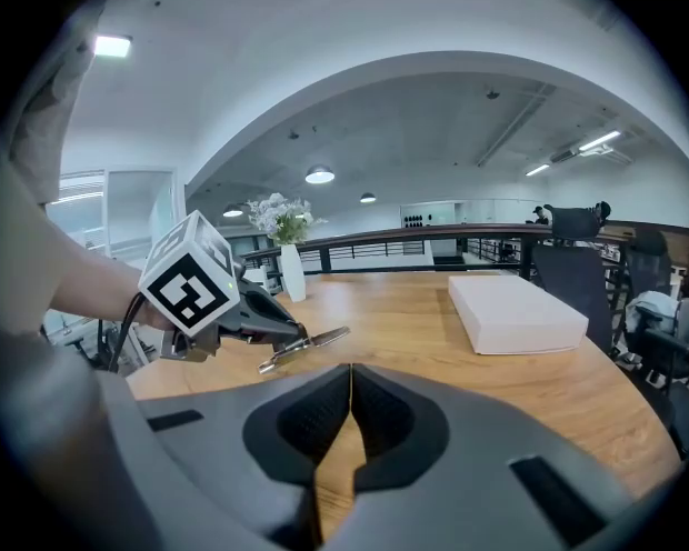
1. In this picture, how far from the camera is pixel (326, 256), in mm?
It's about 1149 mm away.
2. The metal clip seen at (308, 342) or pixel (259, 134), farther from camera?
It would be pixel (259, 134).
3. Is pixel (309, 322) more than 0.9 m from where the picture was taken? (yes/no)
no
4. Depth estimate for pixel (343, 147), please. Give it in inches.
139 in from the camera.
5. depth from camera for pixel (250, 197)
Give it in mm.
4738 mm.
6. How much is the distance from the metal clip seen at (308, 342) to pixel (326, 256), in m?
Roughly 0.95 m in a straight line.
